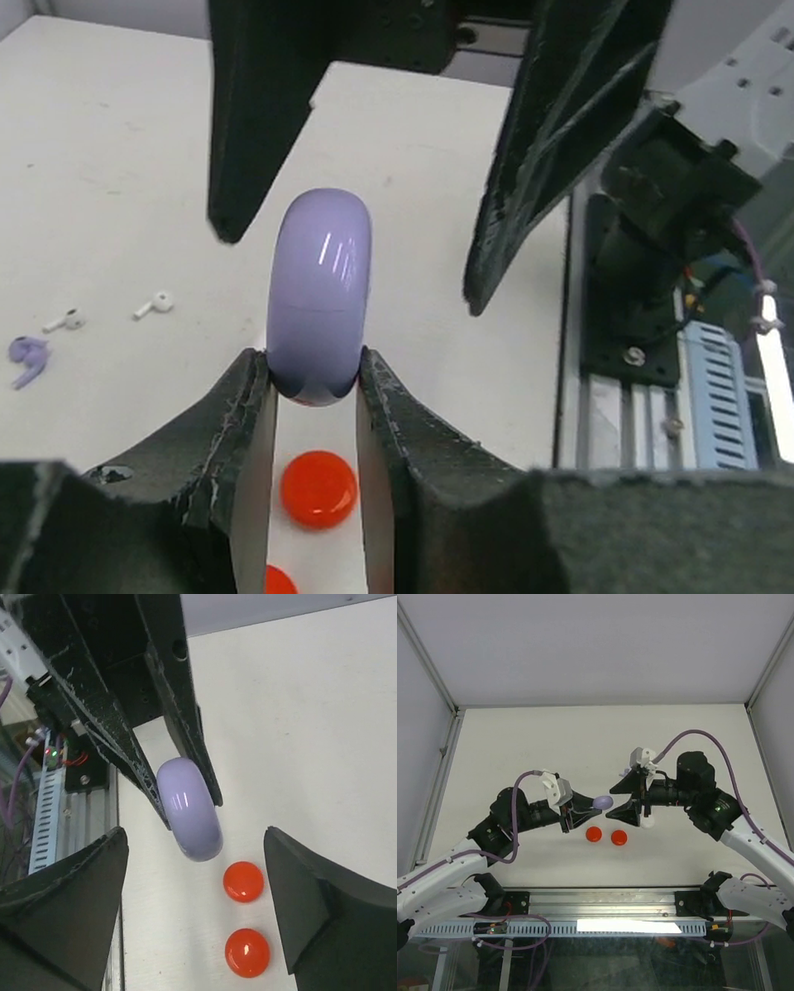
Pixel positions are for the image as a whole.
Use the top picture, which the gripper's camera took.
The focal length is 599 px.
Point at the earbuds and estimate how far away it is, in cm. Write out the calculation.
Location: (28, 360)
Edges: (27, 336), (33, 380)
Span in pixels = √((33 − 27)² + (380 − 336)²) = 44 px
True span ≈ 3.4 cm
Depth = focal length × true span / span in pixels = 599 × 3.4 / 44 = 46.3 cm
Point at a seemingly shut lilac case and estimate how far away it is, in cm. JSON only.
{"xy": [318, 278], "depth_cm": 11.5}
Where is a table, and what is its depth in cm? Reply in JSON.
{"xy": [24, 164], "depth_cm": 59.6}
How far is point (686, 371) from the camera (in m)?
0.45
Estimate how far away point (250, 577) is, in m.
0.10
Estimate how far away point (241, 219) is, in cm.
16.4
